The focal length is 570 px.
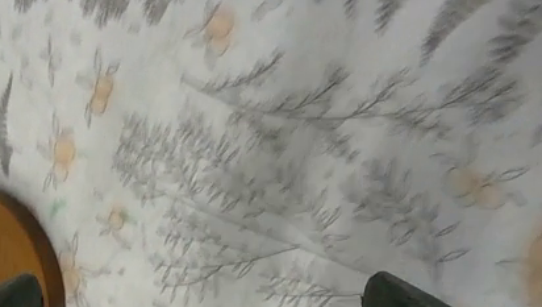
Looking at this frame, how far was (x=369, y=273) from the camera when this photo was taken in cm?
20.1

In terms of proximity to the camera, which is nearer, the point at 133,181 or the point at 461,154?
the point at 461,154

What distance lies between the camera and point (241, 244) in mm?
221

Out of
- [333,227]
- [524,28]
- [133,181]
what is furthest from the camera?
[133,181]

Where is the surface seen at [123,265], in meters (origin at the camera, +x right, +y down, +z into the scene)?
(-0.066, 0.049, 0.244)

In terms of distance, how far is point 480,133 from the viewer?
0.188m

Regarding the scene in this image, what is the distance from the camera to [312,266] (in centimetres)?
20.9

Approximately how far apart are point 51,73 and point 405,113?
0.528 feet

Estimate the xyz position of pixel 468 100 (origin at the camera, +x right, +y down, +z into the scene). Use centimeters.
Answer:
(6.2, -1.6, 19.0)

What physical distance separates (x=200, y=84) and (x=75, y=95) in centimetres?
6.6

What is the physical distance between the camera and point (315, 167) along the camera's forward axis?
0.210 m

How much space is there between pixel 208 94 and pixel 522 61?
10.9 centimetres

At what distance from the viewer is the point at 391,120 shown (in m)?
0.199

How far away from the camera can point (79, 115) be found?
0.253 m

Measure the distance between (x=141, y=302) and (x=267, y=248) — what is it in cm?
6.6

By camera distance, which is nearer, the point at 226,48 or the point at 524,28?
the point at 524,28

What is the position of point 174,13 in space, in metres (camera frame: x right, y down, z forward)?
(-0.040, -0.056, 0.234)

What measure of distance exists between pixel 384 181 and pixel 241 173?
54mm

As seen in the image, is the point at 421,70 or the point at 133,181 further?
the point at 133,181

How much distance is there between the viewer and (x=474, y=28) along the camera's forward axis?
19.0cm

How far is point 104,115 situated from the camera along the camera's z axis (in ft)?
0.813

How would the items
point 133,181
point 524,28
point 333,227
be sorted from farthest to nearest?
1. point 133,181
2. point 333,227
3. point 524,28

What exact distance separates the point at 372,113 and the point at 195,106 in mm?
71
